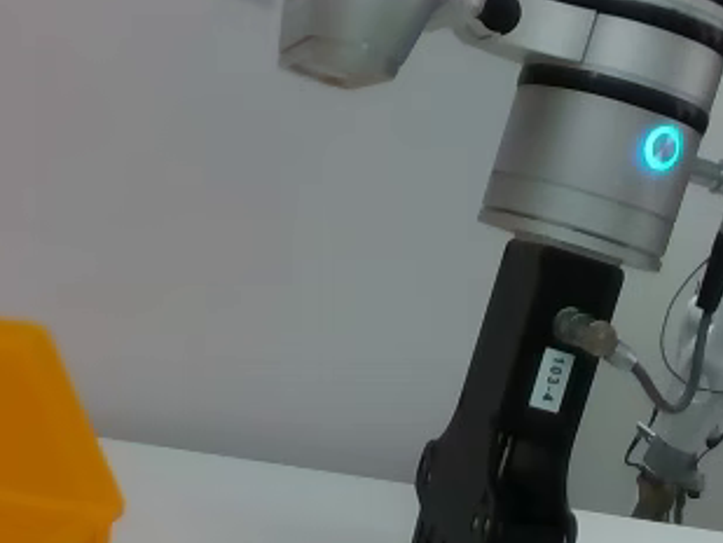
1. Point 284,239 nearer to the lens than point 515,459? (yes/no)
No
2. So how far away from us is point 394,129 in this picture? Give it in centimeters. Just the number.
78.6
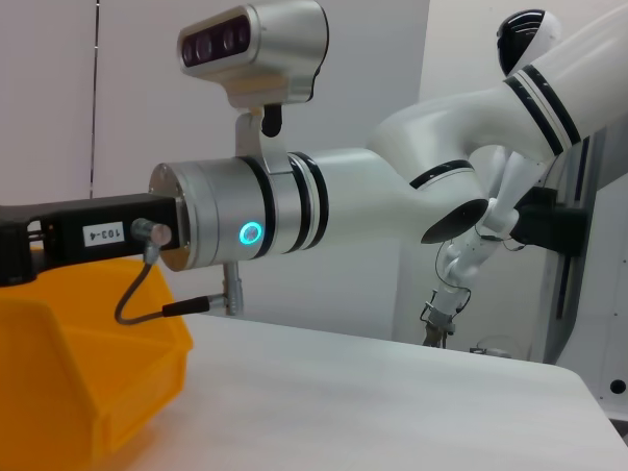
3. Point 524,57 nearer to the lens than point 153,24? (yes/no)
No
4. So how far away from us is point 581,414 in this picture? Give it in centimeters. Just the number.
59.3
